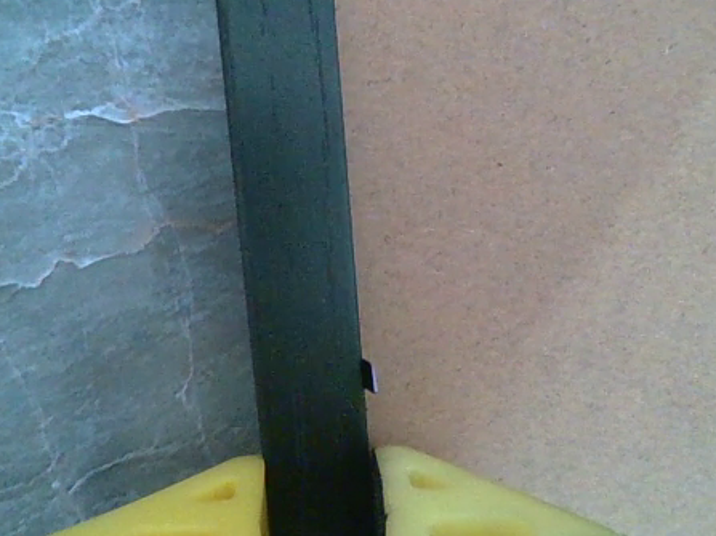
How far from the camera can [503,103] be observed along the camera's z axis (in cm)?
9.9

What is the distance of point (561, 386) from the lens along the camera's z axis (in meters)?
0.109

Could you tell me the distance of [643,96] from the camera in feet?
0.339

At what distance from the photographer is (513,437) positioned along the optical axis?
0.356ft

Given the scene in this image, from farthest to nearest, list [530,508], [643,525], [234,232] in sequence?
[643,525] > [234,232] > [530,508]

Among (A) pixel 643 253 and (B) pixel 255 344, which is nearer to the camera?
(B) pixel 255 344

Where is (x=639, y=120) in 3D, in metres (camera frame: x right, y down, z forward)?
(0.046, -0.024, 0.104)

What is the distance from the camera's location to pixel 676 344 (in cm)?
11.2

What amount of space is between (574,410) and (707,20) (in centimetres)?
6.8

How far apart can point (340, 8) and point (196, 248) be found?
0.138ft

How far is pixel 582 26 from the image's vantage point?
99 millimetres

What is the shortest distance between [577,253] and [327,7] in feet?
0.186

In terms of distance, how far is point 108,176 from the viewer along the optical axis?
0.299 feet

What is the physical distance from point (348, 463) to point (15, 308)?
54 mm

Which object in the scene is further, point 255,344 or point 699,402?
point 699,402

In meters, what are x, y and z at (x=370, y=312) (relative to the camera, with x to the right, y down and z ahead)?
(0.002, 0.007, 0.100)

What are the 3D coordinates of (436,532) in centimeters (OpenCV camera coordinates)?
(0.9, 2.9, 7.1)

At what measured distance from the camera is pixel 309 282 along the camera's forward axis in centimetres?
8.3

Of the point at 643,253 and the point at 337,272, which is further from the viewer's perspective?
the point at 643,253

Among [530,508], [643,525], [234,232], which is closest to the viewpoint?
[530,508]

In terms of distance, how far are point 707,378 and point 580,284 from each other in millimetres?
31

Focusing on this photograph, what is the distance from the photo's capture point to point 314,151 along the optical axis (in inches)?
3.21

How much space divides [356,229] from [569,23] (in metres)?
0.047
